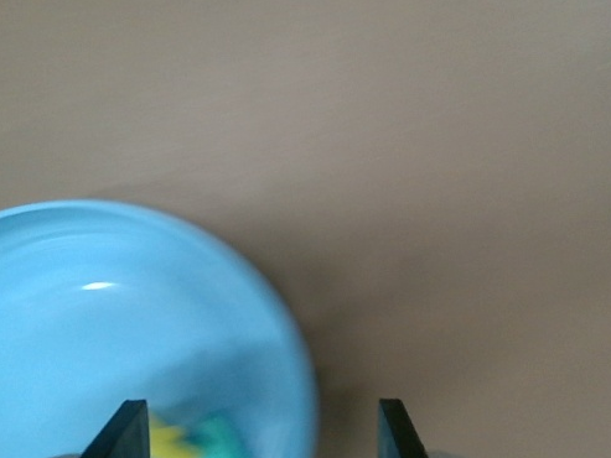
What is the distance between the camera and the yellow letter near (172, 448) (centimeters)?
Approximately 21.4 cm.

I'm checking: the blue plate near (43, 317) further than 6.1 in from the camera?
Yep.

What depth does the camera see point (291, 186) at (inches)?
About 9.2 in from the camera.

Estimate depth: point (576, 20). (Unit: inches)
Close to 9.7 in.

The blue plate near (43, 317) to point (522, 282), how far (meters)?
Estimated: 0.236 m.

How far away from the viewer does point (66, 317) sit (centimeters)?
21.6 cm, roughly.

